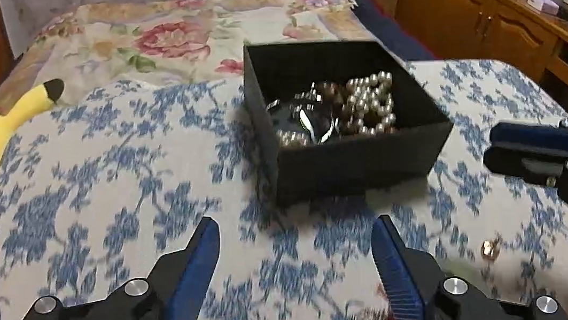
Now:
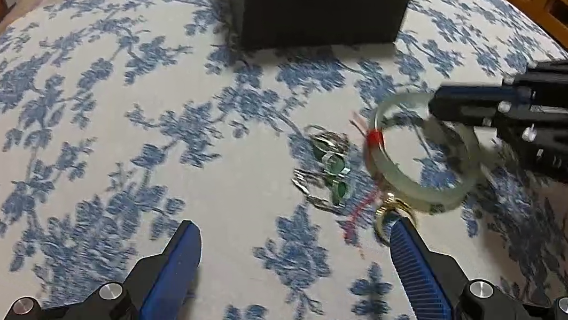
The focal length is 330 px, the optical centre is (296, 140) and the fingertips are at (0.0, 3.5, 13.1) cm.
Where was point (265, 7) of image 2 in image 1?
[300, 173]
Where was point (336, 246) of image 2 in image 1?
out of view
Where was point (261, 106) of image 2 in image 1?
[300, 283]
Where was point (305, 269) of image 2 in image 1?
out of view
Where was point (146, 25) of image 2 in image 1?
[167, 162]
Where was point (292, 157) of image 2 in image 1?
out of view
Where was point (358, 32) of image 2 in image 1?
[392, 177]
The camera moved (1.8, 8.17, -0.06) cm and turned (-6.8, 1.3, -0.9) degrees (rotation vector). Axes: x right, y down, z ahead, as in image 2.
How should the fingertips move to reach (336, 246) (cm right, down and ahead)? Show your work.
In image 1: out of view, so can't triangulate
Depth by eye ≈ 14.0 cm
Right of the camera ≈ 1.8 cm
Down from the camera ≈ 4.7 cm
Offset = (right, down, depth) - fingertips = (1.8, 4.7, 14.0) - (0.0, 3.5, 13.1) = (1.8, 1.2, 0.9) cm
Between the fingers? maybe
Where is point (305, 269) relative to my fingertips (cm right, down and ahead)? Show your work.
In image 1: out of view, so can't triangulate
Depth by eye ≈ 13.2 cm
Right of the camera ≈ 0.4 cm
Down from the camera ≈ 5.5 cm
Offset = (right, down, depth) - fingertips = (0.4, 5.5, 13.2) - (0.0, 3.5, 13.1) = (0.4, 2.0, 0.1) cm
Between the fingers? no
